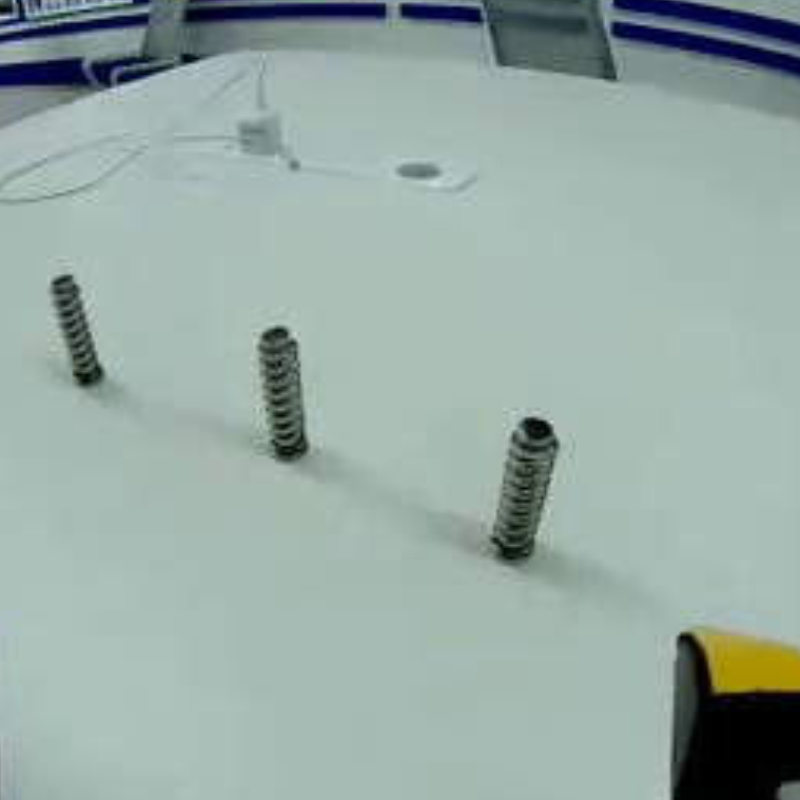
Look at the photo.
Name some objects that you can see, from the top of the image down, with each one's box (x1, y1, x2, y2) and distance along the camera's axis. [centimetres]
- metal spring: [51, 275, 104, 386]; 30.2 cm
- metal spring: [259, 326, 310, 458]; 24.9 cm
- metal spring: [490, 417, 560, 563]; 19.5 cm

